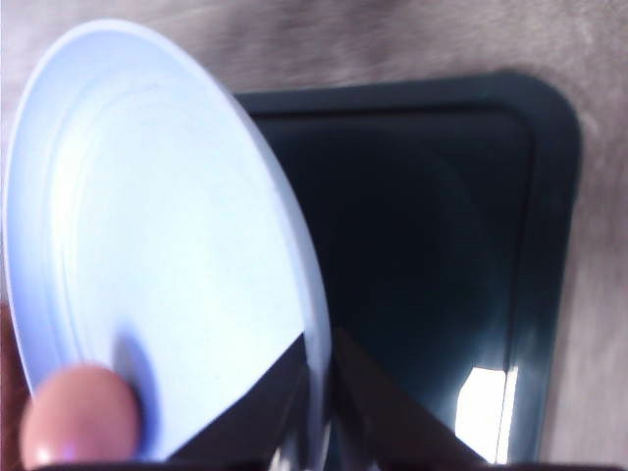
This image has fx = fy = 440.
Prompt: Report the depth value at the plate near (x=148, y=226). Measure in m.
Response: 0.18 metres

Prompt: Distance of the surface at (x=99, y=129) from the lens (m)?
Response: 0.18 metres

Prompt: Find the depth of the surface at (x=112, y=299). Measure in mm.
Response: 201 millimetres

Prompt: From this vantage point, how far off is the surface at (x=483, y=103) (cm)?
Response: 14 centimetres

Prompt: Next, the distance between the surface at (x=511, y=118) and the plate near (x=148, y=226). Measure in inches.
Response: 5 inches

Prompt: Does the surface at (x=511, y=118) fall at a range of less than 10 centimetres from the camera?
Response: no

